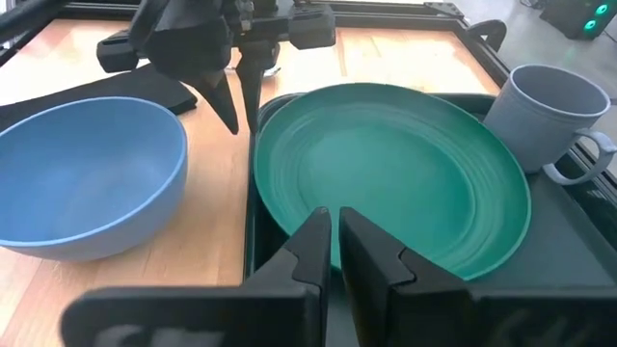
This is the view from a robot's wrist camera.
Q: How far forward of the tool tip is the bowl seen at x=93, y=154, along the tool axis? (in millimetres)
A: 182 mm
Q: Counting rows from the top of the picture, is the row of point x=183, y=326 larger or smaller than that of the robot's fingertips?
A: Larger
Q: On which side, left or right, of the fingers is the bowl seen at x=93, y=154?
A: Left
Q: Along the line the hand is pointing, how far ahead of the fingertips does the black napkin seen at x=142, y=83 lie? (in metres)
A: 0.317 m
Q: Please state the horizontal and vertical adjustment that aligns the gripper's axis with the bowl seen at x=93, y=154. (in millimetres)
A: Left 213 mm / down 31 mm
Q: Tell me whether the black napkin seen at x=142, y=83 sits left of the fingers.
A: Yes
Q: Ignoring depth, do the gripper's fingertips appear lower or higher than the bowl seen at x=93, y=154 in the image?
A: Lower
